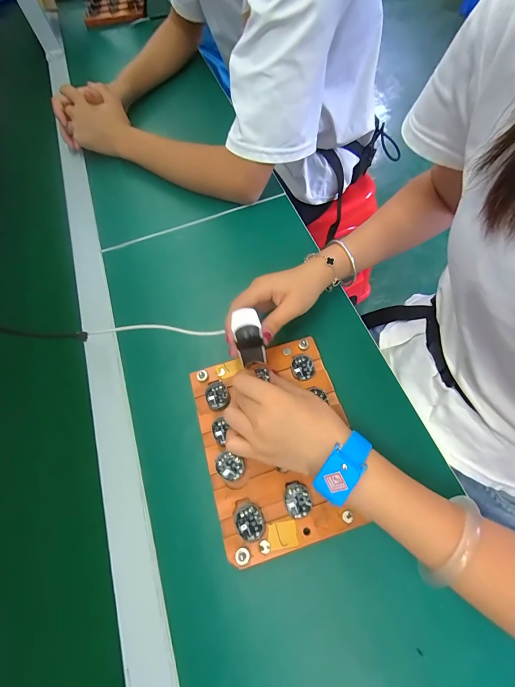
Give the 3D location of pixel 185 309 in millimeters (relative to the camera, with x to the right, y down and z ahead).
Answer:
(-98, -53, 449)

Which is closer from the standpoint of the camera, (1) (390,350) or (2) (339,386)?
(2) (339,386)

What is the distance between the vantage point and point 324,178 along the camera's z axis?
63.2 cm

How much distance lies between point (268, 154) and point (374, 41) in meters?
0.275

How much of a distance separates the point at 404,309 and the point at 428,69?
101.72 inches

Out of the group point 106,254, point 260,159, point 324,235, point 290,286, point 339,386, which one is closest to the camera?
point 290,286

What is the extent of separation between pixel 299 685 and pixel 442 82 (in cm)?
48.6

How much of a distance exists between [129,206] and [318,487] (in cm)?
47.2

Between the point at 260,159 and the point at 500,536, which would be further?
the point at 260,159

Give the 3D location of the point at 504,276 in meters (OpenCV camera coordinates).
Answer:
(0.161, -0.046, 0.209)

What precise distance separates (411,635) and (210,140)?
0.857 meters

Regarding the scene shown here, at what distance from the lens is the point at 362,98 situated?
0.521 metres

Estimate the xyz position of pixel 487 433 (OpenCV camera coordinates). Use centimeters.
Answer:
(22.9, 8.4, 33.7)

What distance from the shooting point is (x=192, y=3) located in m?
0.557

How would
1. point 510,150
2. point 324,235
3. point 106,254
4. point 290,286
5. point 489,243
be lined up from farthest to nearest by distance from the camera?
point 324,235 > point 106,254 > point 290,286 > point 489,243 > point 510,150

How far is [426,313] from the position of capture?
0.414 meters

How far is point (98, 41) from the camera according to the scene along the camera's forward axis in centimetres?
74.6

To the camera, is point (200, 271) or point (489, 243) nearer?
point (489, 243)

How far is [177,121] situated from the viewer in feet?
2.130

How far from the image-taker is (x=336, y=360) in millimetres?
394

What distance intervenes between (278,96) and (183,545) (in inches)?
20.16

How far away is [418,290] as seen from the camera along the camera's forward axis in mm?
1148

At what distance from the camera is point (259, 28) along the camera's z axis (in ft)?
1.108
